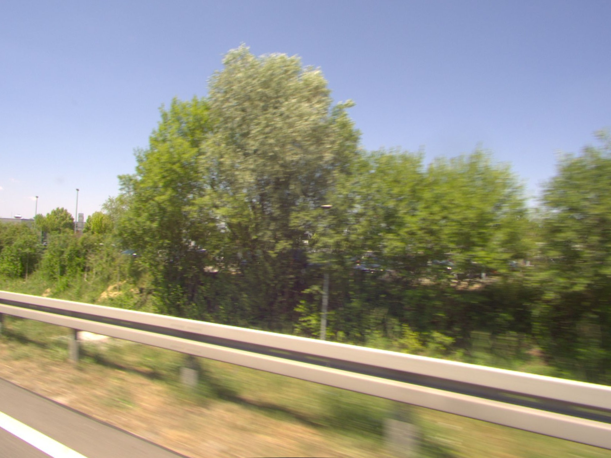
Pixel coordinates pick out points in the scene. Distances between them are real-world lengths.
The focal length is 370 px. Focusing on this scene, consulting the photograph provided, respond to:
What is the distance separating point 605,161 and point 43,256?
107 feet

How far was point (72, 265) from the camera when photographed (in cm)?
2368

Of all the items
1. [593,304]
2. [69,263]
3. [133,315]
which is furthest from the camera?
[69,263]

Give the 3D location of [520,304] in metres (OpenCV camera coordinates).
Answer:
(7.13, 2.42, 12.69)

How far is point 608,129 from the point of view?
981cm

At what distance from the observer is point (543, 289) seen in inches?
472

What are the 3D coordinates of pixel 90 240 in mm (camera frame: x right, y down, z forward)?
(-14638, 724, 24939)

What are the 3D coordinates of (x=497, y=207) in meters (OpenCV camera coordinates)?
(5.84, -0.64, 11.73)

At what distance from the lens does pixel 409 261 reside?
1367cm

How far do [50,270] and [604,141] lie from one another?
29569 millimetres

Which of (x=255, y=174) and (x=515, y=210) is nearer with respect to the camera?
(x=515, y=210)

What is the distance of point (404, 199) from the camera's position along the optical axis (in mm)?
13274

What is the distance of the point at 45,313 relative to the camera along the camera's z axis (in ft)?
15.2

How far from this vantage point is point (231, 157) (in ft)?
50.3

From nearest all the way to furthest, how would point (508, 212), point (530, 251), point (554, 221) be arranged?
point (554, 221) → point (508, 212) → point (530, 251)

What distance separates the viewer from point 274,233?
47.8 ft

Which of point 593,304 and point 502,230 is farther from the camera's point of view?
point 593,304

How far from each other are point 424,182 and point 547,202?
3.55 m

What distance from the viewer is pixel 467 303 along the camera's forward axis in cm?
1395

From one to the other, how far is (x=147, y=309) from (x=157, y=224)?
5739 mm

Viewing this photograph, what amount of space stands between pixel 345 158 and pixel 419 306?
5.95 m

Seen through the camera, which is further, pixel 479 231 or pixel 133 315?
pixel 133 315

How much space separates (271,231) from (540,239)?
888 cm
